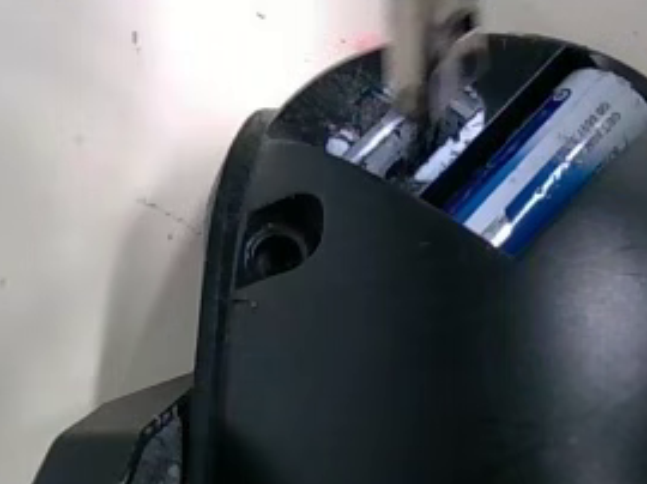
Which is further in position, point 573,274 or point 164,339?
point 164,339

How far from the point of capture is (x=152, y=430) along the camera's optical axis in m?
0.076

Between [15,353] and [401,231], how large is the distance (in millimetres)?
50

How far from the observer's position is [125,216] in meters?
0.117

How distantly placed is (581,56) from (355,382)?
0.146ft

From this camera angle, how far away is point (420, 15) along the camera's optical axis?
0.088 metres

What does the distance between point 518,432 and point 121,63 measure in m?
0.078

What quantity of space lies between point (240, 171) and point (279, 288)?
1.5cm

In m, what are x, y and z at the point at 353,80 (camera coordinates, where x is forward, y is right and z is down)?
(0.100, 0.003, -0.017)

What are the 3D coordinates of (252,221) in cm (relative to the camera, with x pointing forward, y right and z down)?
(9.1, -0.7, -0.2)

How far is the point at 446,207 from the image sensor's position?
90 millimetres

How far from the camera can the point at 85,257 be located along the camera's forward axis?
115 mm

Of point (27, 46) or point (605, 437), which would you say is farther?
point (27, 46)

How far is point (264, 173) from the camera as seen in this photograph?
0.093 metres

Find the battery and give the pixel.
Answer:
(540, 164)

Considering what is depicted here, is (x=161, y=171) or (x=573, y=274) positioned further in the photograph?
(x=161, y=171)

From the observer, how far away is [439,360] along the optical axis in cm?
8.0

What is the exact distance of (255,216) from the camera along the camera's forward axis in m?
0.091
